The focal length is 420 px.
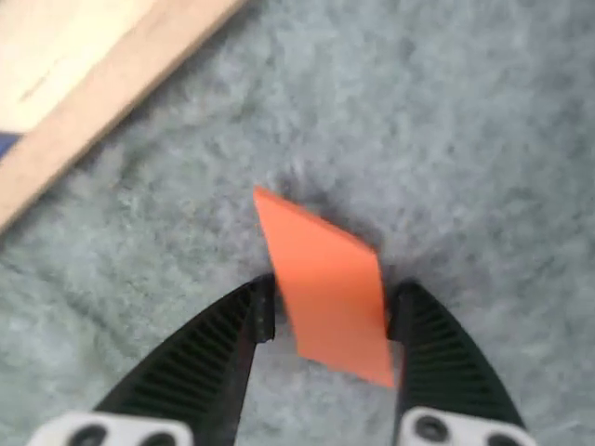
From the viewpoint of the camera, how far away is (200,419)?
3.12 inches

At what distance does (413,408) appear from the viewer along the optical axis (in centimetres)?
7.9

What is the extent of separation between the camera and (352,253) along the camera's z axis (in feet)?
0.331

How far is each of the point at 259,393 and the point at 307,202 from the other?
6.8 centimetres

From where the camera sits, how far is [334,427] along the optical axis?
0.472 feet

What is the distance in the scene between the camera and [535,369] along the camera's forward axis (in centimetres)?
13.4

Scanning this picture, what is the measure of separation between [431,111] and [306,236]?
1.66 inches

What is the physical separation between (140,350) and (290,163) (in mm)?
74

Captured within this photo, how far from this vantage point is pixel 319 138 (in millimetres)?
102

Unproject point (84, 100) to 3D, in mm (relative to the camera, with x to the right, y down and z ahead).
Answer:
(-47, -26, 89)

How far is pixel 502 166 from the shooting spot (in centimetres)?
10.6

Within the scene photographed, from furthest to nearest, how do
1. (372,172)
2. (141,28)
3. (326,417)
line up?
(326,417) → (372,172) → (141,28)

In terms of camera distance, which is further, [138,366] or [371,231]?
[371,231]

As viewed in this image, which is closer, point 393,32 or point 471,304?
point 393,32

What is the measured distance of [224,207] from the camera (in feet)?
0.356

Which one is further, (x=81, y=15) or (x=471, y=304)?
(x=471, y=304)

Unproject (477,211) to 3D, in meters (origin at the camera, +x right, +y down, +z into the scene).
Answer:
(0.045, -0.003, 0.111)

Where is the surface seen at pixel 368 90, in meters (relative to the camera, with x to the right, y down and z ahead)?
(0.014, -0.031, 0.097)

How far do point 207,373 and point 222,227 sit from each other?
3.8 centimetres

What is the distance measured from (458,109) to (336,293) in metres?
0.054

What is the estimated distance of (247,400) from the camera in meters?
0.137

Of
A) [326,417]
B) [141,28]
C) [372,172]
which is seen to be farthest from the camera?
[326,417]

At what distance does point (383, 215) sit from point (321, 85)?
3.7 cm
